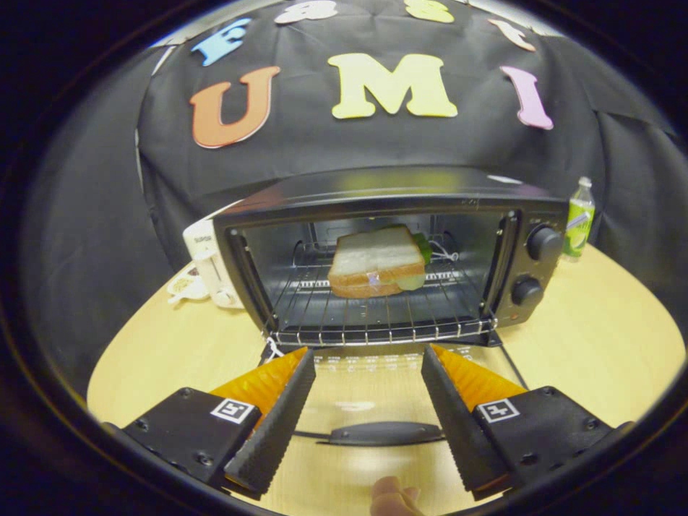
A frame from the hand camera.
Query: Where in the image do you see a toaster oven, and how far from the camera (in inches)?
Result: [364, 193], 7 inches
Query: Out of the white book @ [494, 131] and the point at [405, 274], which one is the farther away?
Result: I can't see the white book here.
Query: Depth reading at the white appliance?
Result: approx. 12 inches
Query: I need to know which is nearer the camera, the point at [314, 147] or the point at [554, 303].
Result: the point at [554, 303]
